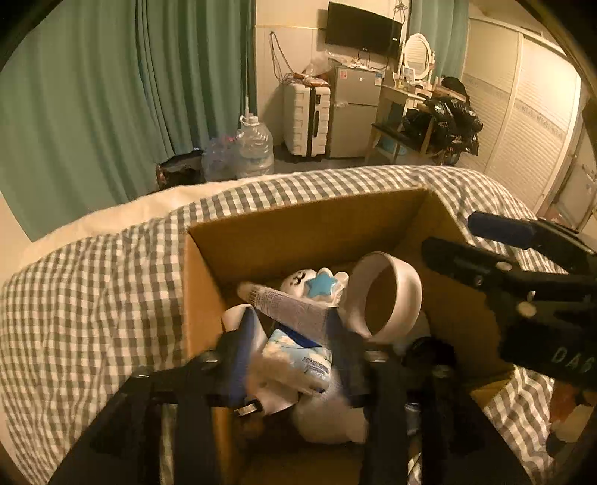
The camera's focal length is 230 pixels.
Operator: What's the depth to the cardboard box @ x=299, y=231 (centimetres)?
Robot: 19 centimetres
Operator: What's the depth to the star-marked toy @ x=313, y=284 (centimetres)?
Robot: 20 centimetres
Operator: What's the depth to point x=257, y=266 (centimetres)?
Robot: 22 centimetres
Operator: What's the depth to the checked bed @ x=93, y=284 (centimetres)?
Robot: 23 centimetres
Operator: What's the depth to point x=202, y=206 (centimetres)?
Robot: 31 centimetres
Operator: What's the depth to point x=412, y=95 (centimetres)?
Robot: 136 centimetres
